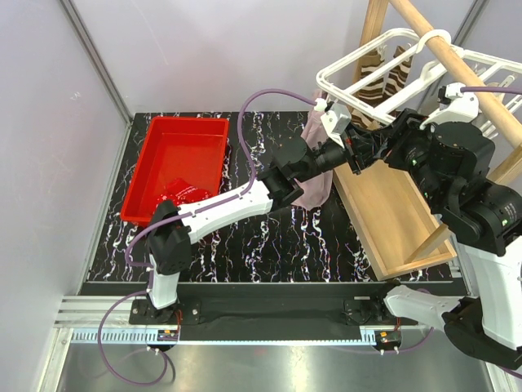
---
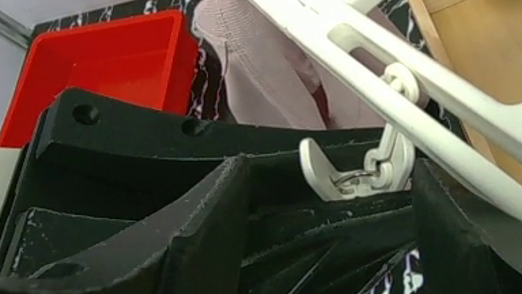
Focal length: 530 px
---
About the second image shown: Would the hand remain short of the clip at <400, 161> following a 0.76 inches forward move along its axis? No.
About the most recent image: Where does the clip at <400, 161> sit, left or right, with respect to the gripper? right
